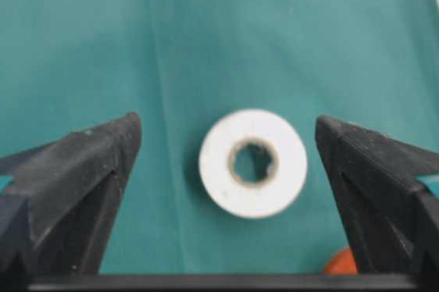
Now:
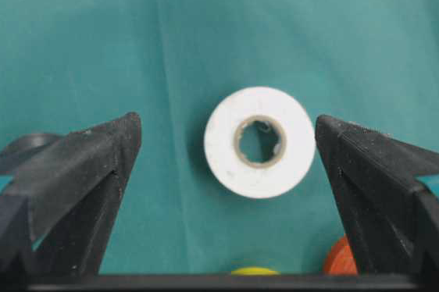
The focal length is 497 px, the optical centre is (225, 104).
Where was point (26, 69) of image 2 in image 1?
[30, 96]
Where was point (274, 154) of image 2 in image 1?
[267, 174]
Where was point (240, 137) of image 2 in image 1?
[234, 158]
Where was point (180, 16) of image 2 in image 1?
[175, 45]
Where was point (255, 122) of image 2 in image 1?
[249, 144]
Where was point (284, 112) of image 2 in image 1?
[276, 134]
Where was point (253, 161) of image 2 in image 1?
[247, 181]
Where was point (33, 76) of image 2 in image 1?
[36, 103]
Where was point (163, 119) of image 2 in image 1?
[160, 143]
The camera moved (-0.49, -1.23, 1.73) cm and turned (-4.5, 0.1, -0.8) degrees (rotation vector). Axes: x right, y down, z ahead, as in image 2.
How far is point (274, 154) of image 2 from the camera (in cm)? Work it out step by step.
Match in image 1: (267, 174)
Lens distortion: small
Corrected for the turn = (267, 174) rotated by (4.5, -0.1, 0.8) degrees = (265, 135)
Parallax in y = 135 − 154 = -19 px
Pixels from centre = 135 − 104 = 31 px
Depth = (focal length × move down − pixels from centre × move ahead) ÷ parallax = (497 × (-1.23) − 31 × 1.73) ÷ (-19) = (-611.31 − 53.63) ÷ (-19) = -664.94 ÷ (-19) = 35.0 cm
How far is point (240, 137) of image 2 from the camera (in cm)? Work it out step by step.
Match in image 1: (234, 158)
Lens distortion: small
Corrected for the turn = (234, 158) rotated by (4.5, -0.1, 0.8) degrees = (233, 119)
Parallax in y = 119 − 137 = -18 px
Pixels from centre = 119 − 104 = 15 px
Depth = (focal length × move down − pixels from centre × move ahead) ÷ parallax = (497 × (-1.23) − 15 × 1.73) ÷ (-18) = (-611.31 − 25.95) ÷ (-18) = -637.26 ÷ (-18) = 35.4 cm
